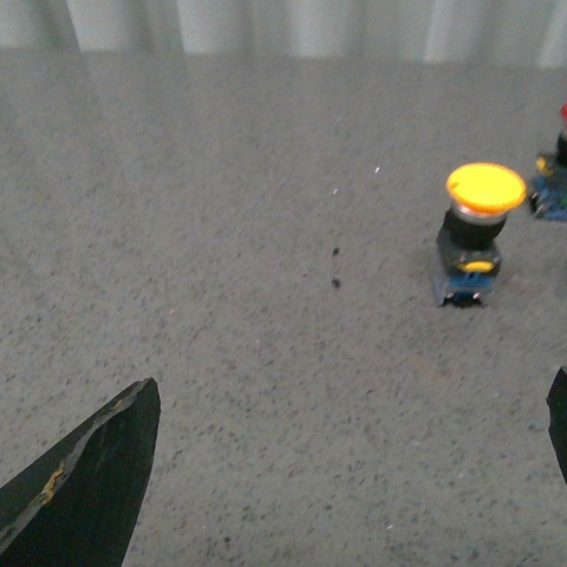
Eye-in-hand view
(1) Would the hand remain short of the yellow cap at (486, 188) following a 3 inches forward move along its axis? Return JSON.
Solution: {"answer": true}
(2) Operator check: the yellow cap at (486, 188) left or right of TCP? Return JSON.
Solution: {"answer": "right"}
